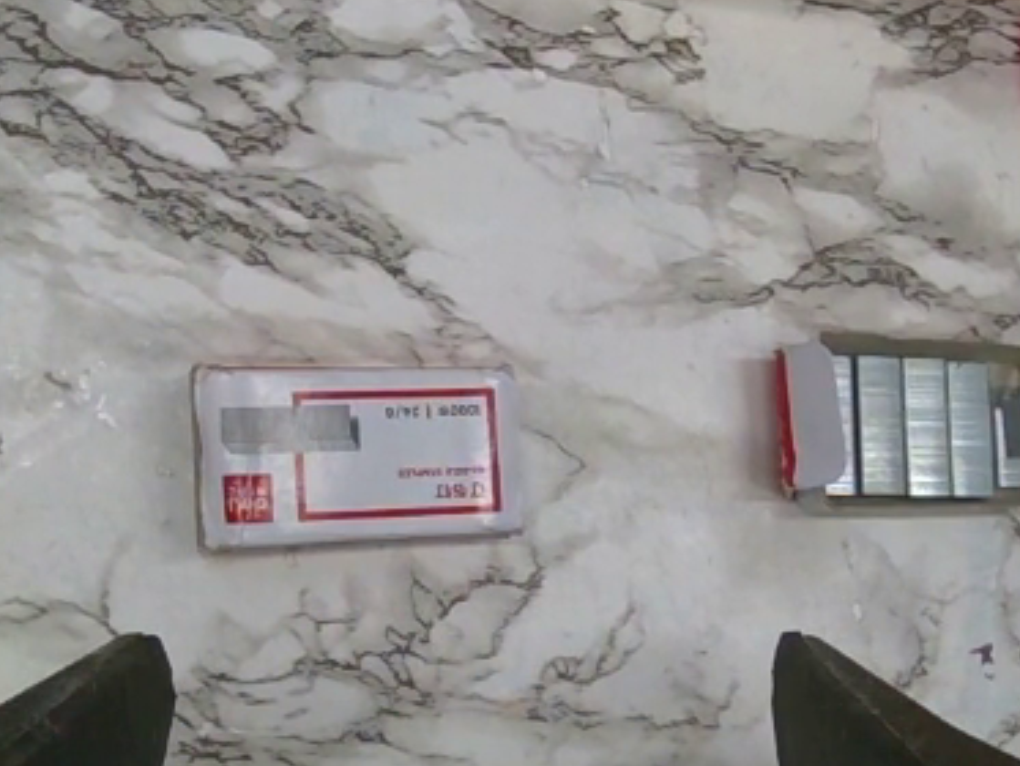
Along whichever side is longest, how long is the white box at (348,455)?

66 millimeters

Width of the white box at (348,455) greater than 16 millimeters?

yes

